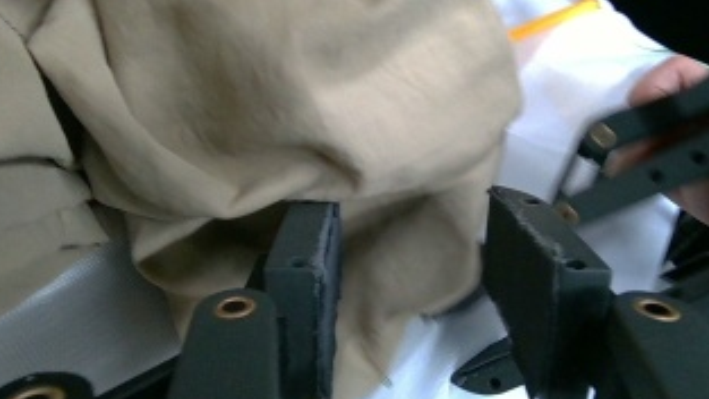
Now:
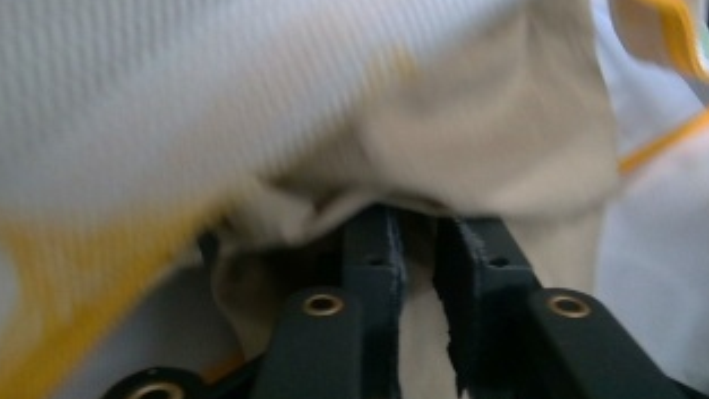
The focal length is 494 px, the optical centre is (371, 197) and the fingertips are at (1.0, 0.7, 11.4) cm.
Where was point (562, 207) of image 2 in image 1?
[476, 154]
